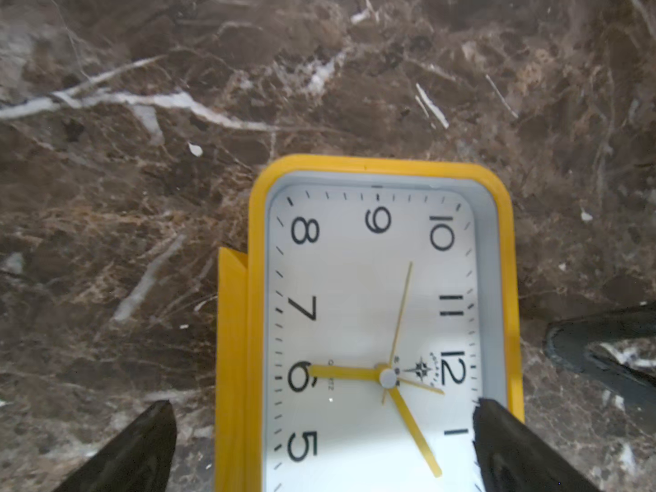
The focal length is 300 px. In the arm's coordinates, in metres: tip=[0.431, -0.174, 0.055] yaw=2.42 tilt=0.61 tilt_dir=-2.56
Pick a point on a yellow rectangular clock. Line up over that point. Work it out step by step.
Yellow rectangular clock: pixel (368, 341)
Where the gripper would land: (317, 399)
Gap right in the picture: about 0.020 m
Gap up in the picture: about 0.019 m
Picture right, in the arm's axes = (cos(yaw), sin(yaw)) = (cos(2.42), sin(2.42)) = (-0.751, 0.661)
Picture up, in the arm's axes = (-sin(yaw), cos(yaw)) = (-0.661, -0.751)
Move = gap right * picture right + gap up * picture up = 0.020 * (-0.751, 0.661) + 0.019 * (-0.661, -0.751) = (-0.028, -0.001) m
New position = tip + move = (0.431, -0.174) + (-0.028, -0.001) = (0.403, -0.175) m
Distance to move = sqrt((-0.028)^2 + (-0.001)^2) = 0.028 m
Lined up already (within 0.02 m)? 0.028 >= 0.02, so no
